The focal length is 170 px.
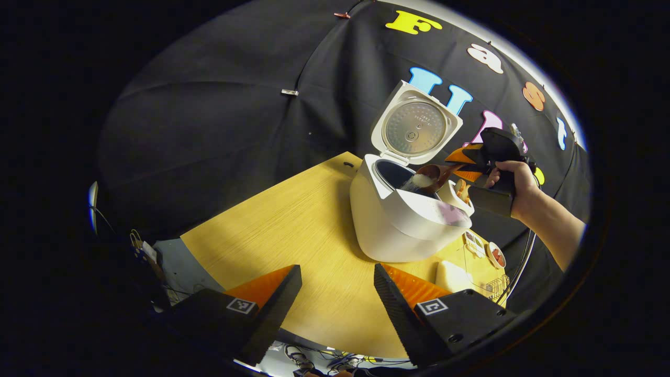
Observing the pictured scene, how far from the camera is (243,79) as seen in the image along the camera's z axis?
0.447 metres

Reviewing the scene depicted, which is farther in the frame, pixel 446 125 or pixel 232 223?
pixel 446 125

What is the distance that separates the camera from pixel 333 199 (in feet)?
1.627

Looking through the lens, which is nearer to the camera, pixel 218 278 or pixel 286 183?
pixel 218 278

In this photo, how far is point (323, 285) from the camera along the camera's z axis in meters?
0.264

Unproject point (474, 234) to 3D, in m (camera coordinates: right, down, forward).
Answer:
(0.713, 0.252, 0.608)

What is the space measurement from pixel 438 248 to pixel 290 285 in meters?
0.345

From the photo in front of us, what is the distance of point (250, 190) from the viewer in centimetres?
91.4

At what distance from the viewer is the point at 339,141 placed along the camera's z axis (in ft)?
2.769

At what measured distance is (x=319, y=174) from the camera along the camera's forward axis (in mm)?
590

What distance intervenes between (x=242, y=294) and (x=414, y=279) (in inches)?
5.21

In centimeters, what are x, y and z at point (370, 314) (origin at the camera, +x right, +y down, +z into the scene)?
(6.6, 26.4, 23.0)

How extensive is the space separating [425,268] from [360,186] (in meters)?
0.323

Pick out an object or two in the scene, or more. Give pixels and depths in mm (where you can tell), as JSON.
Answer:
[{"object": "wooden spoon", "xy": [432, 176]}, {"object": "open rice cooker", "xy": [403, 220], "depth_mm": 249}]

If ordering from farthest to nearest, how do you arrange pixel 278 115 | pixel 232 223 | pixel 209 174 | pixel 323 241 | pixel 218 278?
pixel 278 115
pixel 209 174
pixel 323 241
pixel 232 223
pixel 218 278

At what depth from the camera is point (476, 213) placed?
2.225ft

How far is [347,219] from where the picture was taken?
0.445 m

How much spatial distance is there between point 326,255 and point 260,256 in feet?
0.442
